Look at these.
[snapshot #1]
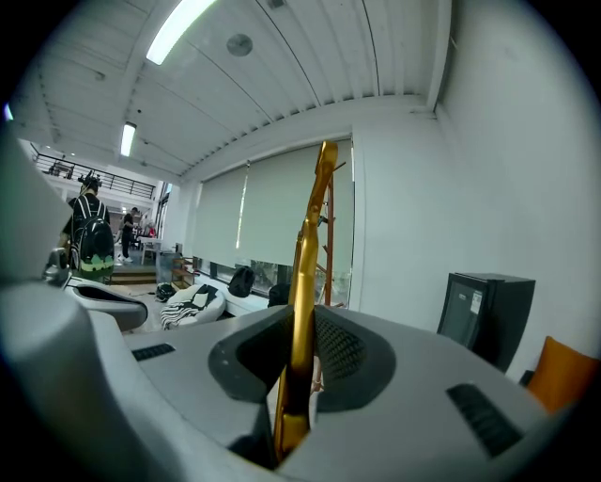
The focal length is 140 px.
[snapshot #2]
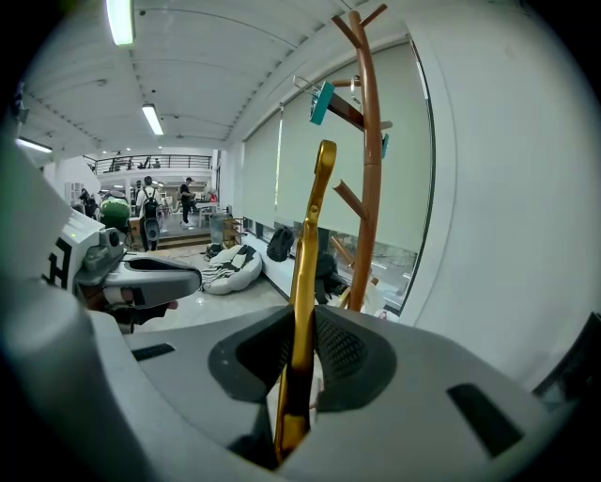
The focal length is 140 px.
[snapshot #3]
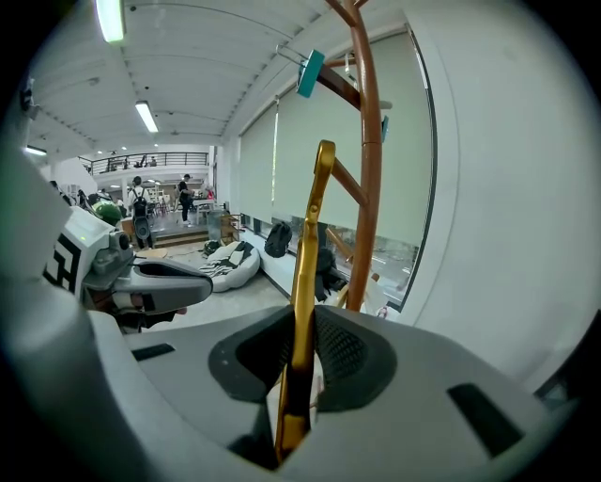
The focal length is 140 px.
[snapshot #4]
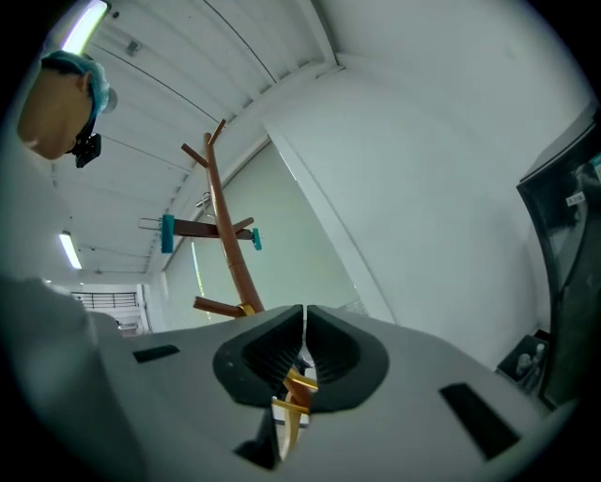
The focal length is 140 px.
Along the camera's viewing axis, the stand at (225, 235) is 26 cm out.
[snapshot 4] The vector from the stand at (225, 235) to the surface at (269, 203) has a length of 100 cm.
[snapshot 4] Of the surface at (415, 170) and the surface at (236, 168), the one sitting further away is the surface at (236, 168).
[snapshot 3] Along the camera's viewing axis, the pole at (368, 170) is 19 cm out.
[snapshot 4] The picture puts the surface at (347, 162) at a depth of 75 cm.
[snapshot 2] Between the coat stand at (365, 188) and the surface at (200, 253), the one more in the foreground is the coat stand at (365, 188).
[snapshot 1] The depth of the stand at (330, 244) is 78 cm.
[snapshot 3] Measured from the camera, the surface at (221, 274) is 167 cm away.
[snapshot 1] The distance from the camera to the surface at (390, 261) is 110 cm.
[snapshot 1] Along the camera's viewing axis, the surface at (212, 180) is 284 cm out.
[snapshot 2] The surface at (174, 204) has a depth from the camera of 408 cm.
